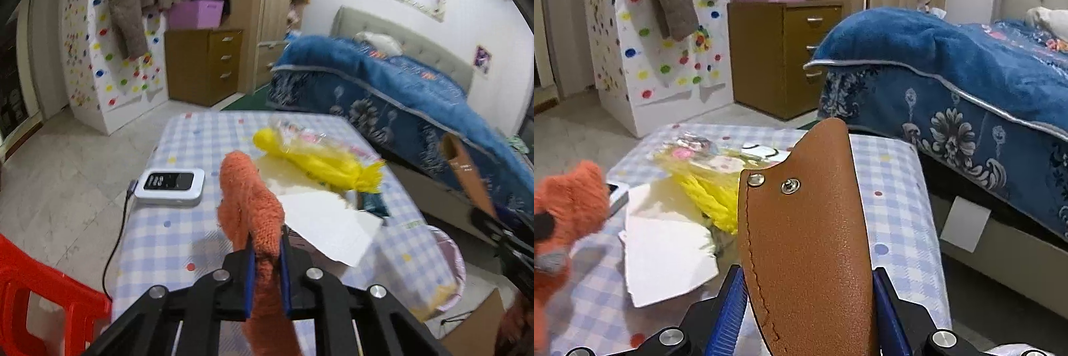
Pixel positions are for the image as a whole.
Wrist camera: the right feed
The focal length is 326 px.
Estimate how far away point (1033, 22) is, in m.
1.456
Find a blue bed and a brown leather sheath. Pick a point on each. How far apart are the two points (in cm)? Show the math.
Blue bed: pixel (1067, 101), depth ~ 38.2 cm
Brown leather sheath: pixel (809, 259), depth ~ 11.6 cm
Difference across the image ~ 45.2 cm
Depth difference = 38.2 - 11.6 = 26.6 cm
Total distance = sqrt(difference across the image**2 + depth difference**2) = sqrt(45.2**2 + 26.6**2) = 52.4 cm
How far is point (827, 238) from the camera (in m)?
0.120
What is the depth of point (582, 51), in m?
2.222
